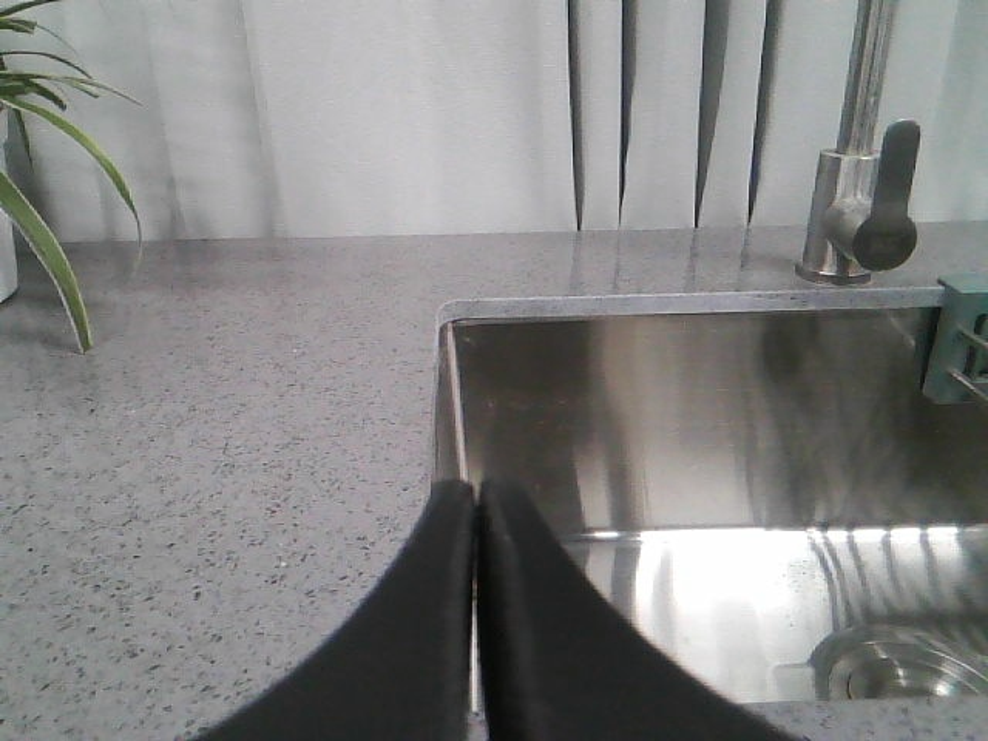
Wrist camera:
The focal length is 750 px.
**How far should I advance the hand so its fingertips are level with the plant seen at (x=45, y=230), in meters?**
0.350 m.

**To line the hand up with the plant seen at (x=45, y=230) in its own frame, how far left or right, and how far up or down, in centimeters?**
It's 25.0 cm to the left and 3.5 cm down.

